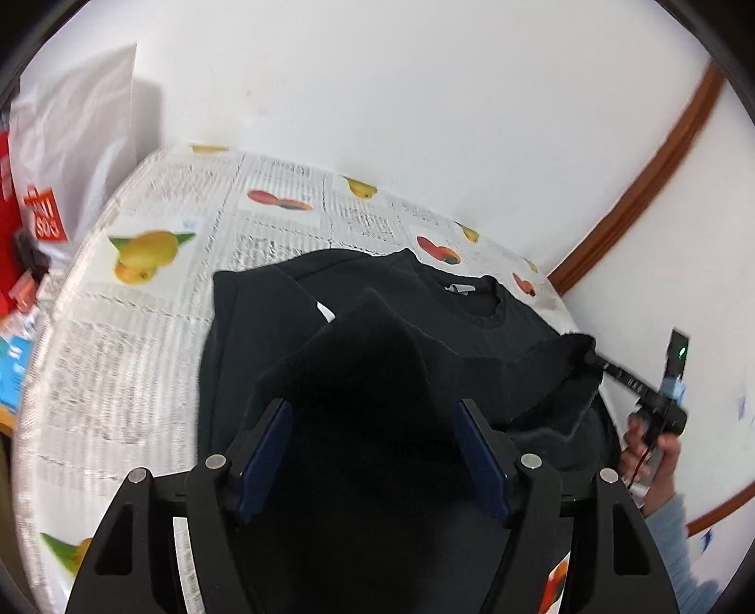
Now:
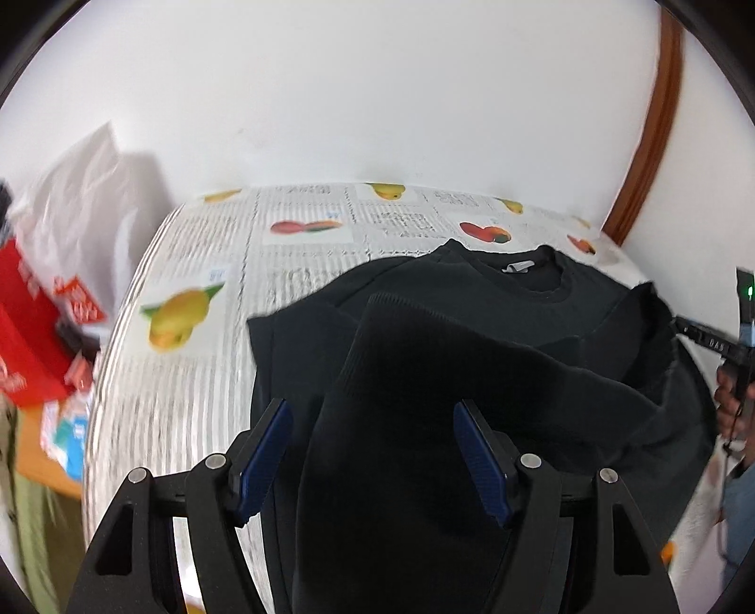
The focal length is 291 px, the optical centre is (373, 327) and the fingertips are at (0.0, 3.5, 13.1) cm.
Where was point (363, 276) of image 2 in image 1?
[323, 260]
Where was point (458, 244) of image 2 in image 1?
[411, 254]
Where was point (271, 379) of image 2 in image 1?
[224, 333]
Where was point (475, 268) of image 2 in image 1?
[422, 280]
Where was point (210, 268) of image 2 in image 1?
[184, 216]
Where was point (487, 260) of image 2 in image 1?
[434, 275]
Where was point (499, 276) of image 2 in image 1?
[441, 292]
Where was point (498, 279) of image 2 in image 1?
[439, 295]
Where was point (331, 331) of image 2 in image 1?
[286, 301]
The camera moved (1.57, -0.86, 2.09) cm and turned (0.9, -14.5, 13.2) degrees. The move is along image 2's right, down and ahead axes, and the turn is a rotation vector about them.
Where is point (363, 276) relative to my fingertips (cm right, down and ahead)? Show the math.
Match in image 1: (323, 260)
Lens distortion: too large to triangulate
Depth ≈ 24.4 cm
Right of the camera = (x - centre x) * depth / focal length = (363 - 373) * 24.4 / 291 = -0.8 cm
Down from the camera = (y - centre y) * depth / focal length = (276 - 327) * 24.4 / 291 = -4.3 cm
From the fingertips = (right, down, depth) - fingertips = (-0.8, -4.3, 24.4) - (0.0, 3.5, 13.1) = (-0.8, -7.8, 11.3) cm
Between the fingers? no
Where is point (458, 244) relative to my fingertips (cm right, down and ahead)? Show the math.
Match in image 1: (411, 254)
Lens distortion: too large to triangulate
Depth ≈ 30.5 cm
Right of the camera ≈ 9.5 cm
Down from the camera ≈ -9.3 cm
From the fingertips = (right, down, depth) - fingertips = (9.5, -9.3, 30.5) - (0.0, 3.5, 13.1) = (9.5, -12.8, 17.4) cm
Between the fingers? no
